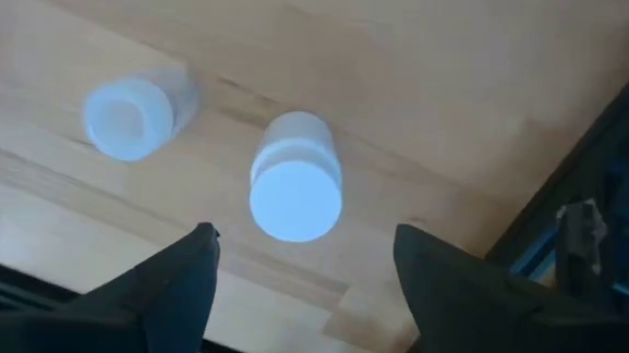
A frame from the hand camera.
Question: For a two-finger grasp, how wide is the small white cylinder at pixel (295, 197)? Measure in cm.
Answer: Roughly 3.3 cm.

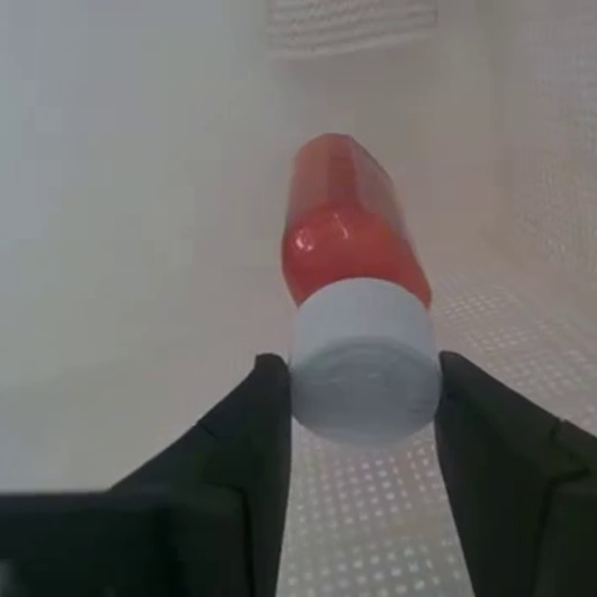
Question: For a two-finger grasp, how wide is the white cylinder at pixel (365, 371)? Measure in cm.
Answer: Roughly 2.5 cm.

